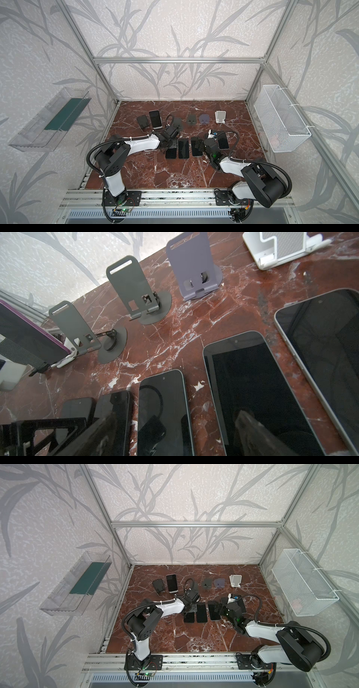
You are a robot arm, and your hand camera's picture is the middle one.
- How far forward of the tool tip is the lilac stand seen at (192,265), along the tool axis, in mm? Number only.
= 155
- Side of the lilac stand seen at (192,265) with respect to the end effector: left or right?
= right
